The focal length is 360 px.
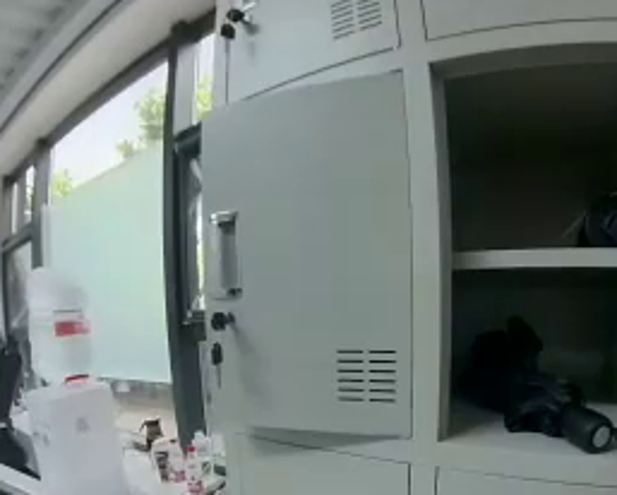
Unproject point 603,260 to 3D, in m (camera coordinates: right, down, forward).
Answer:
(0.307, -0.003, 0.320)

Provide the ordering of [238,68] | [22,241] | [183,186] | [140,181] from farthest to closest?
[22,241], [140,181], [183,186], [238,68]

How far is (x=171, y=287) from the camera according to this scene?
1590 millimetres

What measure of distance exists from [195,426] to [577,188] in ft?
5.404

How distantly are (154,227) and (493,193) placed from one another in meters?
1.564

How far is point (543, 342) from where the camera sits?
0.608 m

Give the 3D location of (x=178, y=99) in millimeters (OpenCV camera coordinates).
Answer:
(-622, -734, 1764)

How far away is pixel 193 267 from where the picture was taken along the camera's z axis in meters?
1.631

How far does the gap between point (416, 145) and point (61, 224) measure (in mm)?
2685

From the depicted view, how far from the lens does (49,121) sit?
2506mm

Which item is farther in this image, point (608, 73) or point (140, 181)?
point (140, 181)

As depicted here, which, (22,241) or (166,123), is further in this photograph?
(22,241)

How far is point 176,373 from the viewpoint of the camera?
1.506m

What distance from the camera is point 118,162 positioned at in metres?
2.064

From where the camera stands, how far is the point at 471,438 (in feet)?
1.097

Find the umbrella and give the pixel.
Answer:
(538, 390)

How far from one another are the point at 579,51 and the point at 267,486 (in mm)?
652

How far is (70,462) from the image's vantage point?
3.610 ft
